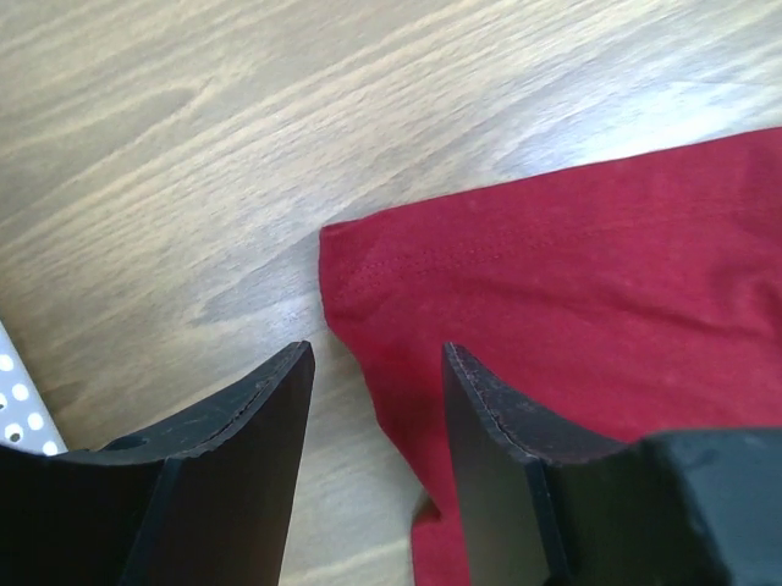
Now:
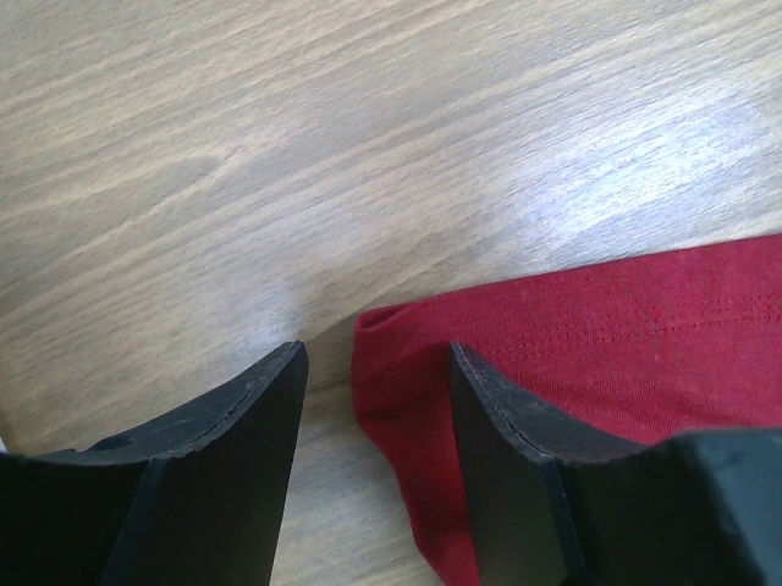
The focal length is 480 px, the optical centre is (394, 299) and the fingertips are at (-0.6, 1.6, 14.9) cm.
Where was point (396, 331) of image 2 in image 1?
[358, 237]
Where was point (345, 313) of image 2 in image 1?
[314, 225]
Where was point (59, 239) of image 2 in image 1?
[56, 170]
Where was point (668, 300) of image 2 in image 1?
[605, 205]
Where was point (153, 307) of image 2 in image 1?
[143, 227]
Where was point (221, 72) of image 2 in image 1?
[193, 10]
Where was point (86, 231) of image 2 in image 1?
[80, 161]
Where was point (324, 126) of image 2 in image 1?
[287, 55]
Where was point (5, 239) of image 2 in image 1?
[8, 172]
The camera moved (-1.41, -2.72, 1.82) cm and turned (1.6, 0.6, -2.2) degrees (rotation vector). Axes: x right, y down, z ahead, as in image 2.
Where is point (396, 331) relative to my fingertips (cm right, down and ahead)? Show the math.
Same point in image 1: (358, 237)
Lens distortion: small
Without the rotation = (358, 237) rotated by (-1.6, -0.6, 2.2) degrees = (355, 249)
Parallax in y = 249 - 331 = -82 px
Pixels from centre = 249 - 299 = -50 px
Depth = (focal length · move down - pixels from centre · move ahead) / parallax = (480 · (-2.72) - (-50) · 1.82) / (-82) = (-1305.6 - (-91)) / (-82) = -1214.6 / (-82) = 14.8 cm
Right of the camera = (x - centre x) · depth / focal length = (396 - 394) · 14.8 / 480 = 0.1 cm
Down from the camera = (y - centre y) · depth / focal length = (331 - 299) · 14.8 / 480 = 1.0 cm
Offset = (right, down, depth) - fingertips = (0.1, 1.0, 14.8) - (-0.6, 1.6, 14.9) = (0.7, -0.6, -0.1) cm
Between the fingers? yes
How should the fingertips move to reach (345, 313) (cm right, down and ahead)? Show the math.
Same point in image 1: (314, 225)
Lens distortion: small
Without the rotation = (314, 225) rotated by (-1.6, -0.6, 2.2) degrees = (312, 235)
Parallax in y = 235 - 313 = -78 px
Pixels from centre = 235 - 299 = -64 px
Depth = (focal length · move down - pixels from centre · move ahead) / parallax = (480 · (-2.72) - (-64) · 1.82) / (-78) = (-1305.6 - (-116.48)) / (-78) = -1189.12 / (-78) = 15.2 cm
Right of the camera = (x - centre x) · depth / focal length = (345 - 394) · 15.2 / 480 = -1.6 cm
Down from the camera = (y - centre y) · depth / focal length = (313 - 299) · 15.2 / 480 = 0.4 cm
Offset = (right, down, depth) - fingertips = (-1.6, 0.4, 15.2) - (-0.6, 1.6, 14.9) = (-1.0, -1.2, 0.3) cm
Between the fingers? maybe
